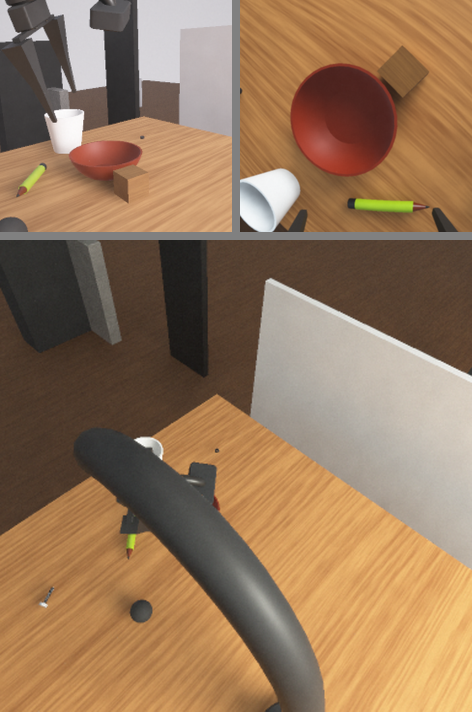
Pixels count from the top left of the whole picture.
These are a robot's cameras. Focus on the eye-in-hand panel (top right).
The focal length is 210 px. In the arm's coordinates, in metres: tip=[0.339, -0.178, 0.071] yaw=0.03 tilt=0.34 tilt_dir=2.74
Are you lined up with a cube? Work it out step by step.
Cube: at (403, 71)
Spot straight below the gripper: (396, 152)
Error right in the picture ~ 0.008 m
Error up in the picture ~ 0.095 m
Picture right, in the arm's axes = (cos(yaw), sin(yaw)) = (cos(0.03), sin(0.03)) = (1.000, 0.030)
Picture up, in the arm's axes = (-sin(yaw), cos(yaw)) = (-0.030, 1.000)
Move = error right * picture right + error up * picture up = 0.008 * (1.000, 0.030) + 0.095 * (-0.030, 1.000) = (0.005, 0.095) m
New position = tip + move = (0.339, -0.178) + (0.005, 0.095) = (0.344, -0.083) m
Length of the move = sqrt(0.005**2 + 0.095**2) = 0.095 m
Lined up (within 0.02 m)? 0.095 >= 0.02, so no
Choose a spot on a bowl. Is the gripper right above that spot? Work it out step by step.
Bowl: at (343, 119)
Spot straight below the gripper: (396, 152)
Error right in the picture ~ -0.067 m
Error up in the picture ~ 0.038 m
Picture right, in the arm's axes = (cos(yaw), sin(yaw)) = (cos(0.03), sin(0.03)) = (1.000, 0.030)
Picture up, in the arm's axes = (-sin(yaw), cos(yaw)) = (-0.030, 1.000)
Move = error right * picture right + error up * picture up = -0.067 * (1.000, 0.030) + 0.038 * (-0.030, 1.000) = (-0.068, 0.036) m
New position = tip + move = (0.339, -0.178) + (-0.068, 0.036) = (0.271, -0.142) m
Length of the move = sqrt((-0.068)**2 + 0.036**2) = 0.077 m
Lined up (within 0.02 m)? 0.077 >= 0.02, so no
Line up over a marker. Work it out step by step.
Marker: at (385, 205)
Spot straight below the gripper: (396, 152)
Error right in the picture ~ -0.006 m
Error up in the picture ~ -0.070 m
Picture right, in the arm's axes = (cos(yaw), sin(yaw)) = (cos(0.03), sin(0.03)) = (1.000, 0.030)
Picture up, in the arm's axes = (-sin(yaw), cos(yaw)) = (-0.030, 1.000)
Move = error right * picture right + error up * picture up = -0.006 * (1.000, 0.030) + (-0.070) * (-0.030, 1.000) = (-0.004, -0.070) m
New position = tip + move = (0.339, -0.178) + (-0.004, -0.070) = (0.335, -0.248) m
Length of the move = sqrt((-0.004)**2 + (-0.070)**2) = 0.070 m
Lined up before moving (within 0.02 m)? 0.070 >= 0.02, so no
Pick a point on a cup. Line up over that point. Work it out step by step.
Cup: at (256, 205)
Spot straight below the gripper: (396, 152)
Error right in the picture ~ -0.196 m
Error up in the picture ~ -0.098 m
Picture right, in the arm's axes = (cos(yaw), sin(yaw)) = (cos(0.03), sin(0.03)) = (1.000, 0.030)
Picture up, in the arm's axes = (-sin(yaw), cos(yaw)) = (-0.030, 1.000)
Move = error right * picture right + error up * picture up = -0.196 * (1.000, 0.030) + (-0.098) * (-0.030, 1.000) = (-0.193, -0.104) m
New position = tip + move = (0.339, -0.178) + (-0.193, -0.104) = (0.146, -0.282) m
Length of the move = sqrt((-0.193)**2 + (-0.104)**2) = 0.219 m
Lined up before moving (within 0.02 m)? 0.219 >= 0.02, so no
